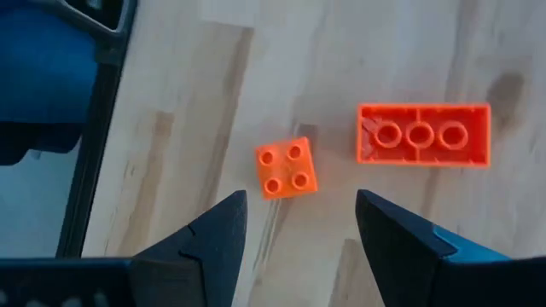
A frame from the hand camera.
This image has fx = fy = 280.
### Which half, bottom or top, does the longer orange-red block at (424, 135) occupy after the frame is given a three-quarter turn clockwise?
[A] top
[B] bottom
[A]

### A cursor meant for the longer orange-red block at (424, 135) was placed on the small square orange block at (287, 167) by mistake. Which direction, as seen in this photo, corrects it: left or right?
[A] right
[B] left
[A]

